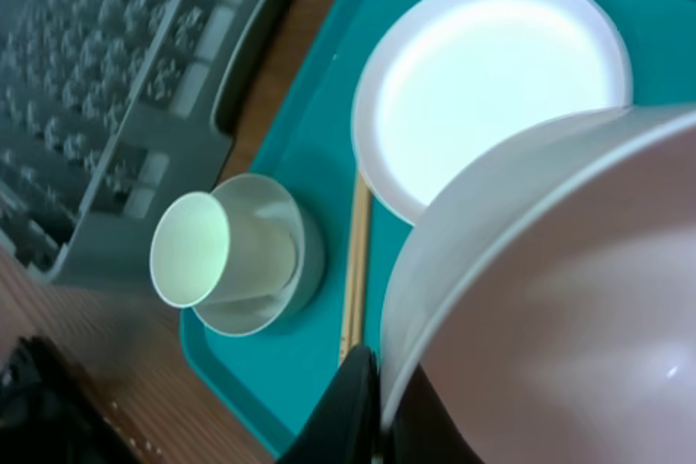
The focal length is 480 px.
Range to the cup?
approximately 30.3 centimeters
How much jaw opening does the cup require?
approximately 6.7 centimeters
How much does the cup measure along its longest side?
approximately 10.0 centimeters
